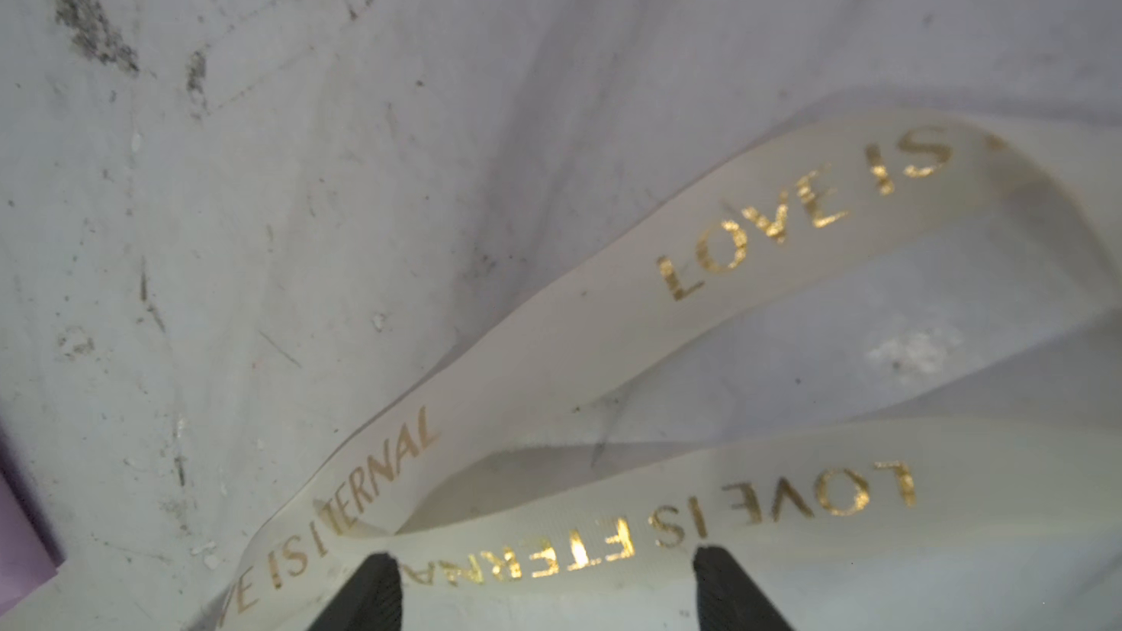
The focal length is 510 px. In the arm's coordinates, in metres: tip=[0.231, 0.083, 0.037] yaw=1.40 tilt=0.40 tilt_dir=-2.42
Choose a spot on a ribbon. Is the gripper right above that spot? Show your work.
Ribbon: pixel (609, 535)
Where the gripper would land: (567, 498)
Gap right in the image ≈ 0.010 m
Gap up in the image ≈ -0.006 m
Image right, in the arm's axes = (cos(yaw), sin(yaw)) = (cos(1.40), sin(1.40)) = (0.170, 0.985)
Image up, in the arm's axes = (-sin(yaw), cos(yaw)) = (-0.985, 0.170)
Move = gap right × image right + gap up × image up = 0.010 × (0.170, 0.985) + (-0.006) × (-0.985, 0.170) = (0.008, 0.009) m
Goal = tip + move = (0.231, 0.083) + (0.008, 0.009) = (0.239, 0.092) m
Distance to move = √(0.008² + 0.009²) = 0.012 m
Lined up (within 0.02 m)? 0.012 < 0.02, so yes
